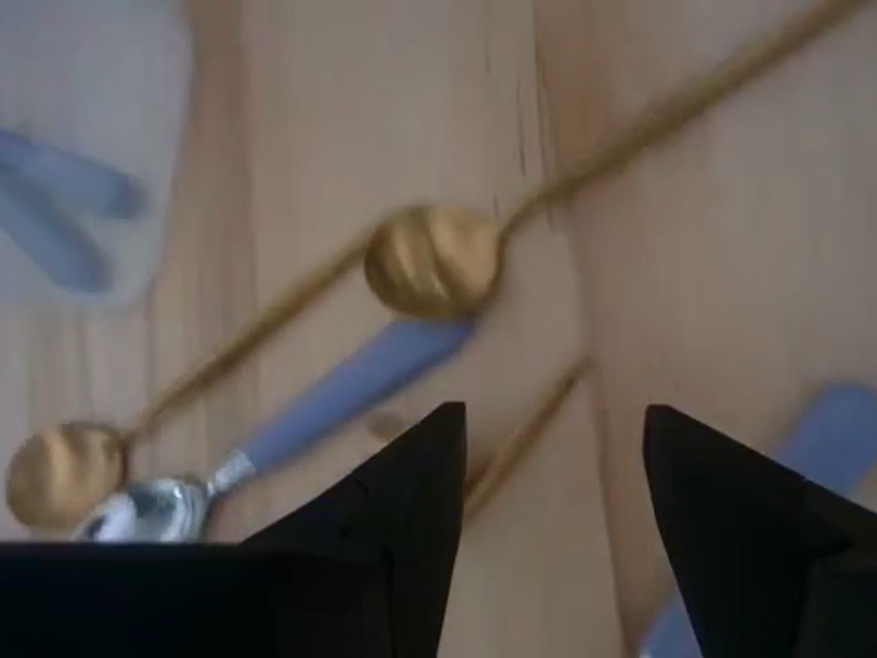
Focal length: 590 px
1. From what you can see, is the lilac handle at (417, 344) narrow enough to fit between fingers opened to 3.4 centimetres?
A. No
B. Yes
B.
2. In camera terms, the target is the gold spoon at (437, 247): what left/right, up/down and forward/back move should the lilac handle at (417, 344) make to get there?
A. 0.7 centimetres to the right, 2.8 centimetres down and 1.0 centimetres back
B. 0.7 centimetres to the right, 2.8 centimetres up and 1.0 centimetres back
B.
